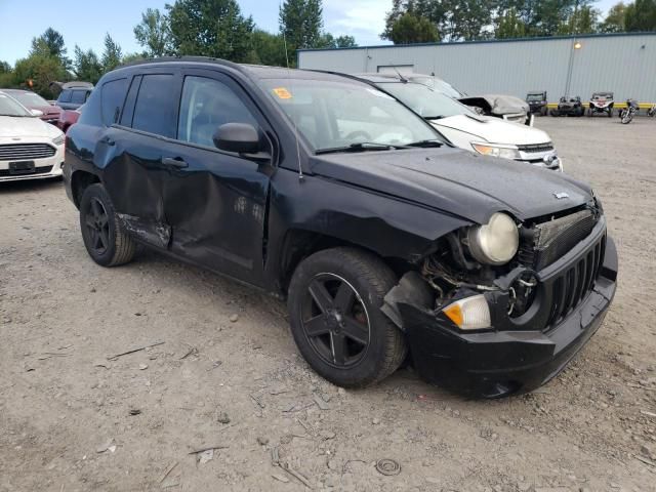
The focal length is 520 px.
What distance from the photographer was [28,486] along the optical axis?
2.23 m

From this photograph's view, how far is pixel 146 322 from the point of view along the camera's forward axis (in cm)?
380

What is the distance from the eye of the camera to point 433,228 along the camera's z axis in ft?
7.94

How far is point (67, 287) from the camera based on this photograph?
14.5ft

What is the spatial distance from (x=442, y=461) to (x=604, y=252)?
69.9 inches

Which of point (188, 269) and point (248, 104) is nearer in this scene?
point (248, 104)

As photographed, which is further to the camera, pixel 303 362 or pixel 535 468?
pixel 303 362

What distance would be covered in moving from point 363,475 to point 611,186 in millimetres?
8364

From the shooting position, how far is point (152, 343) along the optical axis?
3484 millimetres

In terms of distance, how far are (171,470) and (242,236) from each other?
1.46m

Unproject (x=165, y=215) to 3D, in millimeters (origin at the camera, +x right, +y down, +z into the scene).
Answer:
(-1217, -226, 3904)

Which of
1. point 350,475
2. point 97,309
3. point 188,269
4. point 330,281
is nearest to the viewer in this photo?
point 350,475

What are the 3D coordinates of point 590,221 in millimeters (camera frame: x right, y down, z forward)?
(1559, -143, 3090)

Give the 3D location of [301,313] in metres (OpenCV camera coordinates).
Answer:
(-0.15, 0.39, 3.02)

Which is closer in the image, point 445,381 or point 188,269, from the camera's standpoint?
point 445,381

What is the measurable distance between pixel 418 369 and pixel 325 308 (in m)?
0.60

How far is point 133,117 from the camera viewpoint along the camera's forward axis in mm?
4309

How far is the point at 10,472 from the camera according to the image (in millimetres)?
2311

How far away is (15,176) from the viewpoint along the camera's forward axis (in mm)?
8414

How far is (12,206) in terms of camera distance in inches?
299

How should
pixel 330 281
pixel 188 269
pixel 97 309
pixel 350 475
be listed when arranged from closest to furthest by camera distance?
pixel 350 475 < pixel 330 281 < pixel 97 309 < pixel 188 269

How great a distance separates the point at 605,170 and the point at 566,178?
27.4 ft

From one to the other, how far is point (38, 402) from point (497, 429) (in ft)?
7.98
